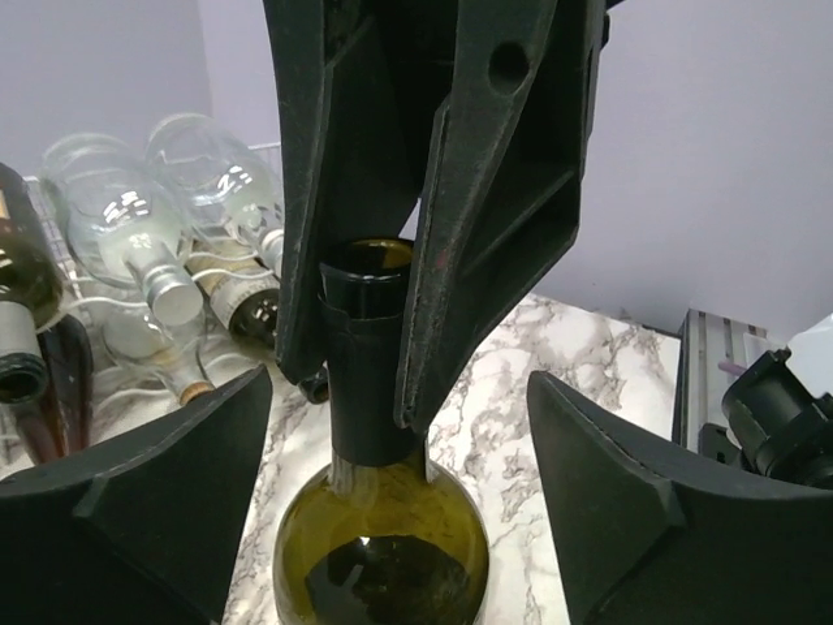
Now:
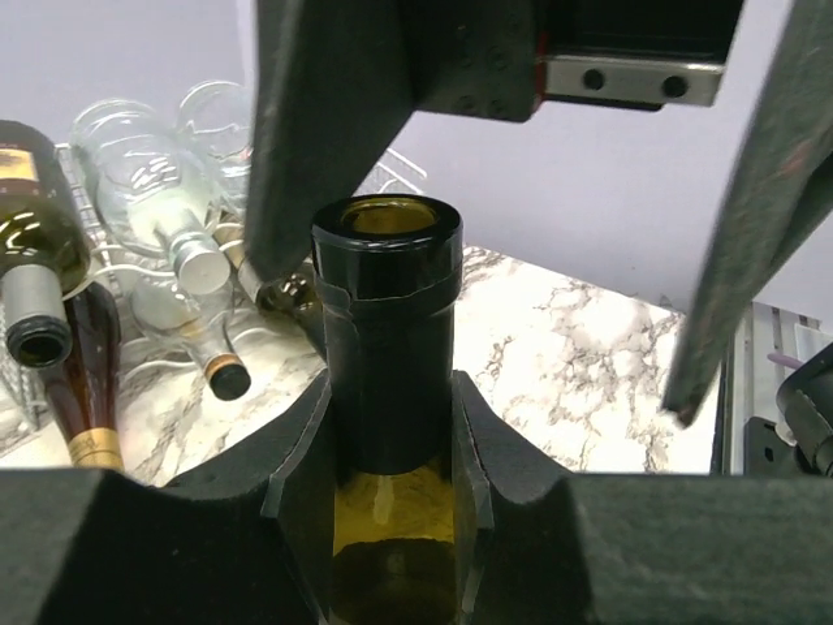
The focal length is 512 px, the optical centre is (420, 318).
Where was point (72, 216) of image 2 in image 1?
[42, 250]
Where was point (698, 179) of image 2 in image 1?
[649, 199]
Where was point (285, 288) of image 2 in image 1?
[257, 314]
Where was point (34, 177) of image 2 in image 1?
[5, 215]
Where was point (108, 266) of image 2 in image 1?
[80, 298]
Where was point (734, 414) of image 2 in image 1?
[690, 421]
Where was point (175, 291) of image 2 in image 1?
[147, 320]
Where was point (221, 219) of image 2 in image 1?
[193, 248]
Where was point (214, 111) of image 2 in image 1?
[183, 142]
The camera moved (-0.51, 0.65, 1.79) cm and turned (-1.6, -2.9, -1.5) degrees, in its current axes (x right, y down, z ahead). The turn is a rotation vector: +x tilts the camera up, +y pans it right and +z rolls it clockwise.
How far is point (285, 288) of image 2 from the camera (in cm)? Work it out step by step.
In image 1: (257, 314)
Lens distortion: small
Corrected for the turn = (257, 314) rotated by (1.6, 2.9, 1.5) degrees = (285, 296)
Parallax in y = 296 - 288 = 8 px, too small to triangulate
Depth ~ 46.6 cm
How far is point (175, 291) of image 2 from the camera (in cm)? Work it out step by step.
In image 1: (147, 320)
Lens distortion: small
Corrected for the turn = (147, 320) rotated by (1.6, 2.9, 1.5) degrees = (180, 299)
Parallax in y = 299 - 291 = 8 px, too small to triangulate
Depth ~ 43.0 cm
